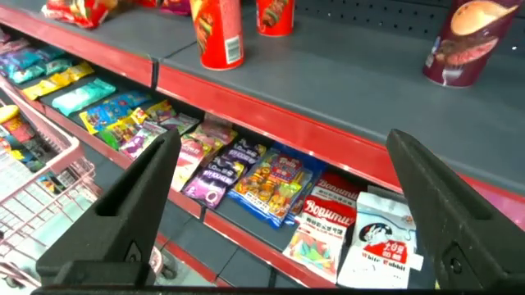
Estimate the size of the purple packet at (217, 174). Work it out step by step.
Real size ≈ 15.1 cm
Opposite edges: (198, 199), (230, 159)
Size in pixels = √((230 - 198)² + (199 - 159)²) = 51 px
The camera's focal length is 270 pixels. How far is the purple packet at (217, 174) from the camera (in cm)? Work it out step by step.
Depth = focal length · real size / size in pixels = 270 · 15.1 / 51 = 79.9 cm
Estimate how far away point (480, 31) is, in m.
0.300
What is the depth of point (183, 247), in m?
1.074
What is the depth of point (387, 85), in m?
0.358
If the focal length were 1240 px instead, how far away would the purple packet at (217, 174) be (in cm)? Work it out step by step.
Depth = focal length · real size / size in pixels = 1240 · 15.1 / 51 = 367.1 cm
